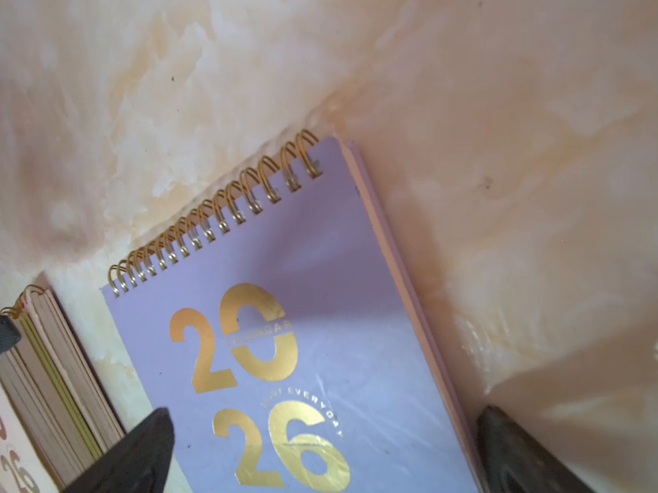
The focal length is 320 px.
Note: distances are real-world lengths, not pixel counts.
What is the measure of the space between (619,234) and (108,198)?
0.660ft

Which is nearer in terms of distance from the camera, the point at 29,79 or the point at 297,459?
the point at 297,459

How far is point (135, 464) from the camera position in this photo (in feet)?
0.259

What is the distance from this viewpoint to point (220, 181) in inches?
4.88

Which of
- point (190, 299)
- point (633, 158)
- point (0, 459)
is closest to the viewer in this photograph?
point (633, 158)

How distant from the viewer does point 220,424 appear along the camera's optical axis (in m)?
0.151

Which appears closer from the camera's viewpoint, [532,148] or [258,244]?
[532,148]

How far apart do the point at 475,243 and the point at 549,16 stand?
0.161ft

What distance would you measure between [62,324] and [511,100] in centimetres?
28.3

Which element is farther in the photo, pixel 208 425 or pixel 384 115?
pixel 208 425

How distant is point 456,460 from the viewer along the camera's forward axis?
0.093 m

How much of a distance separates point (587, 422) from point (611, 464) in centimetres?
1.2

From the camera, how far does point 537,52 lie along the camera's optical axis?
72mm

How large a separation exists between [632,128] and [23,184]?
29.6cm

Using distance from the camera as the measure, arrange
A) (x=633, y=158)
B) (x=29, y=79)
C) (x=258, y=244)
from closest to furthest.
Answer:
(x=633, y=158)
(x=258, y=244)
(x=29, y=79)

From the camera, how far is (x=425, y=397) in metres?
0.094

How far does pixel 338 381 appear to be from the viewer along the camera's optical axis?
0.111m

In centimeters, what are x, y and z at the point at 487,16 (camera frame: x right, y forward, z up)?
(3.7, 7.4, 5.0)

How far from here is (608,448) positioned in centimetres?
8.4

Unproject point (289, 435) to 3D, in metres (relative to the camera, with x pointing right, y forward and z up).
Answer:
(-0.016, 0.130, -0.072)

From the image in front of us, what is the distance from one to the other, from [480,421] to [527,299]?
38 millimetres

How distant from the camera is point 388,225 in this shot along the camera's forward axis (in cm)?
9.6

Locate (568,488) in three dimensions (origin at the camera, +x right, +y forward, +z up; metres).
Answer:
(0.051, 0.068, -0.048)
